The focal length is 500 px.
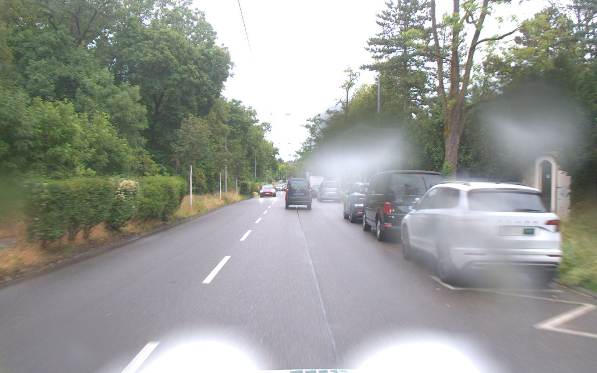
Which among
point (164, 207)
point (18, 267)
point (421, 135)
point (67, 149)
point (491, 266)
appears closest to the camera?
point (491, 266)

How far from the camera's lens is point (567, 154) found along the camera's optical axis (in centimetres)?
1534

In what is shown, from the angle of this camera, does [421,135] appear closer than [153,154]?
Yes

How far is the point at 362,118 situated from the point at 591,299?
144 ft

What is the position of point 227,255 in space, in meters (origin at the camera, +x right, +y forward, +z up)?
(-1.62, 10.77, -1.46)

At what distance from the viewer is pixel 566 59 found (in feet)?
63.8

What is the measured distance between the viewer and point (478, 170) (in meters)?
22.8

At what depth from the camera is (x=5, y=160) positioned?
21530mm

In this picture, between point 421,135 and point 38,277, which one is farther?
point 421,135

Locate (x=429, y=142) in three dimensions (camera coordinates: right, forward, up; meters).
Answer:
(7.48, 29.86, 2.32)

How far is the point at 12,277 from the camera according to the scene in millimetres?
8322

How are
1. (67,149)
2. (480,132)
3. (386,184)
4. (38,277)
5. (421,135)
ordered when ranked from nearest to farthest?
(38,277) < (386,184) < (480,132) < (67,149) < (421,135)

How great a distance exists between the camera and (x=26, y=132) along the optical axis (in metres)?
21.6

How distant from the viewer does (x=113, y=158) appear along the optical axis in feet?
96.0

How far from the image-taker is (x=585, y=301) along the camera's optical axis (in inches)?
270

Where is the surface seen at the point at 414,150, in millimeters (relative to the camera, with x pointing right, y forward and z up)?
(6365, 28689, 1772)

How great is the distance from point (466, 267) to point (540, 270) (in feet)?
4.00

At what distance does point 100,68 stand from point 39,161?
20.7 meters

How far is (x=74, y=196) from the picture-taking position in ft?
36.1

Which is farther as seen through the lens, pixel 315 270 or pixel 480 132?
pixel 480 132

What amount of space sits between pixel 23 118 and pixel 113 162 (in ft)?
25.3

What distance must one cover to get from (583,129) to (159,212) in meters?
13.6

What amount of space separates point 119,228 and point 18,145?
1048cm
